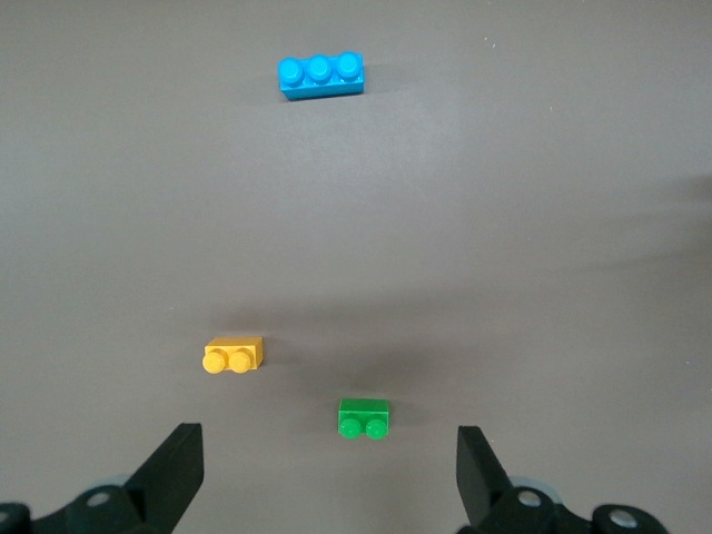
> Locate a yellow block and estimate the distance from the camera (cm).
x=235, y=353, 51.5 centimeters
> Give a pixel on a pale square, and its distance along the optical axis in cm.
I can't answer that: there isn't a pale square in the photo.
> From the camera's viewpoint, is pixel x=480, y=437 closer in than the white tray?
This image doesn't seem to have a white tray in it.
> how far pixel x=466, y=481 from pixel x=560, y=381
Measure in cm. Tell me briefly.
Straight line: 48.7 centimeters.
